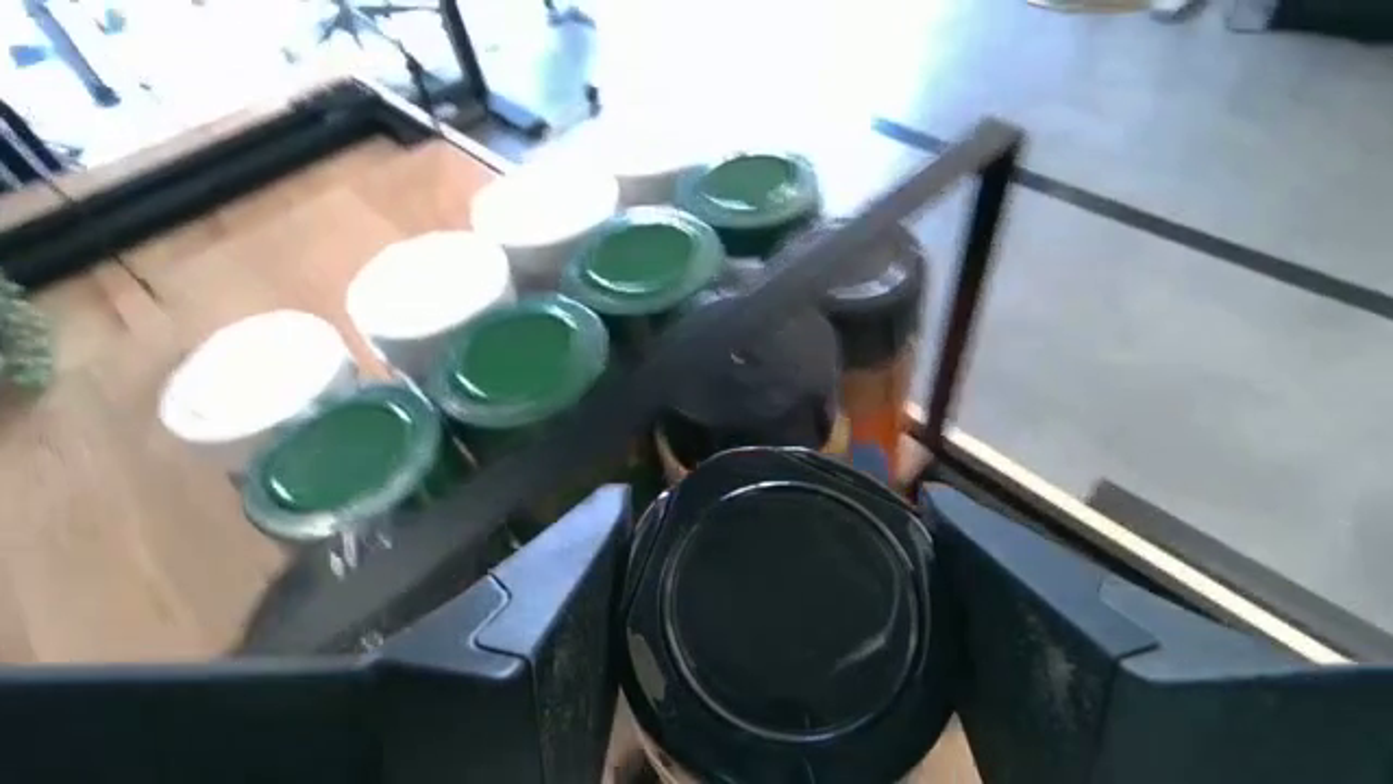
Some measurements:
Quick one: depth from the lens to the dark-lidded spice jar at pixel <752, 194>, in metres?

~0.21m

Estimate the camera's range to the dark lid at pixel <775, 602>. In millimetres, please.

~90mm

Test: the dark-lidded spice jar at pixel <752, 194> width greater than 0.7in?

yep

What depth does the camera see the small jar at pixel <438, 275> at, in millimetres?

~197mm

